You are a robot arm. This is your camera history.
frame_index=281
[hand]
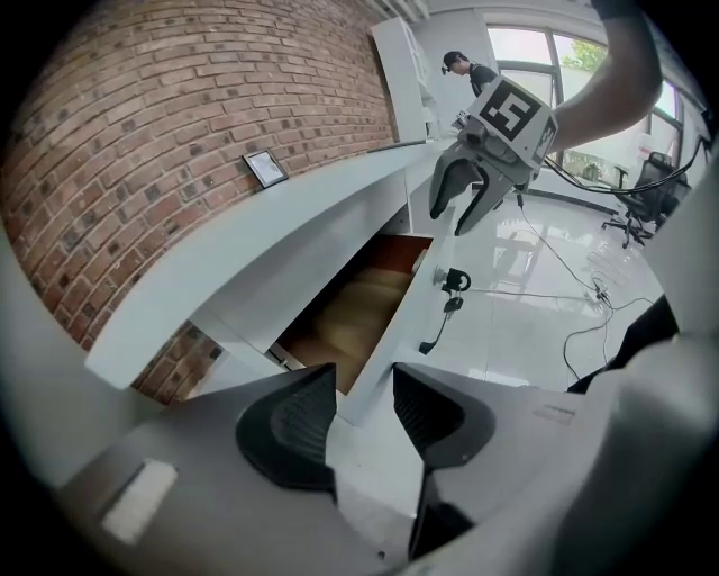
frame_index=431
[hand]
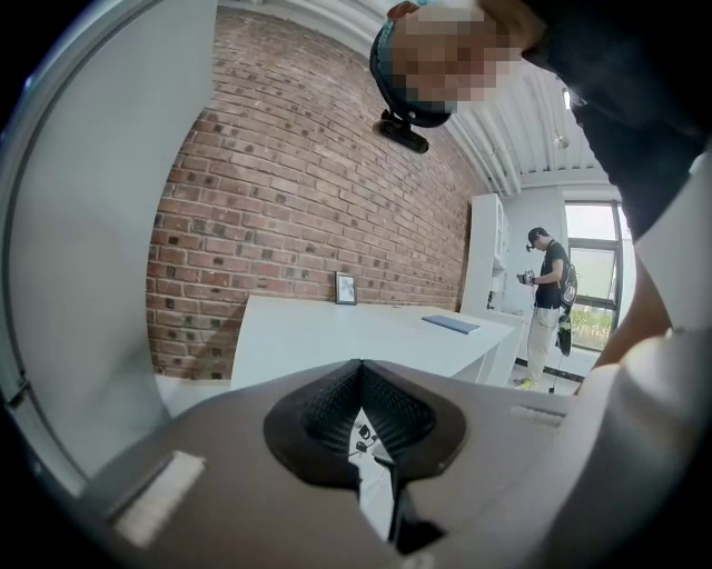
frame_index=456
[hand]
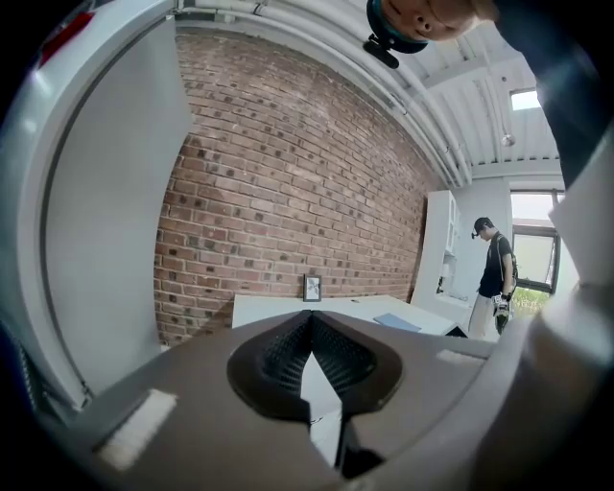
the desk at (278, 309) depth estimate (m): 0.620
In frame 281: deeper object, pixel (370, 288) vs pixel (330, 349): pixel (370, 288)
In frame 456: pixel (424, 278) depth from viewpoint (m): 1.290
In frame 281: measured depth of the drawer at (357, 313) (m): 0.328
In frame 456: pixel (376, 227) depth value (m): 1.051
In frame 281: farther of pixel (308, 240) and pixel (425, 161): pixel (425, 161)
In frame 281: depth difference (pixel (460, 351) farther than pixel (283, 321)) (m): 0.514
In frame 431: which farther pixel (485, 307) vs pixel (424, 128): pixel (485, 307)
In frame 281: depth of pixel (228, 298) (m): 0.088
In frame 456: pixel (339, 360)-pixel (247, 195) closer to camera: pixel (339, 360)
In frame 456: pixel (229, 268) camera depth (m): 0.632
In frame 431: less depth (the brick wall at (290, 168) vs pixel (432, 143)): brick wall at (290, 168)
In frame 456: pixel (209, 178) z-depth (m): 0.553
